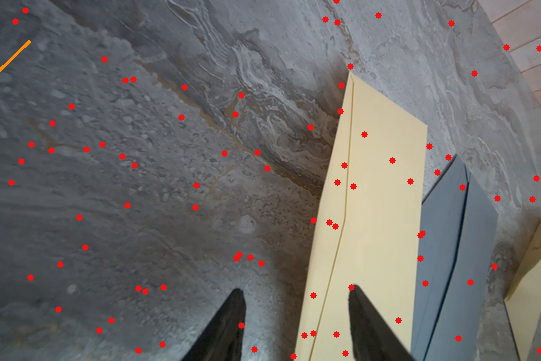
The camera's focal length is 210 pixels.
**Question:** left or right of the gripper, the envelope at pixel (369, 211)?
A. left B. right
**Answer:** B. right

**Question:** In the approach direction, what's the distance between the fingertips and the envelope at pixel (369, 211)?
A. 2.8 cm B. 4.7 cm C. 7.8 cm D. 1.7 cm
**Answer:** C. 7.8 cm

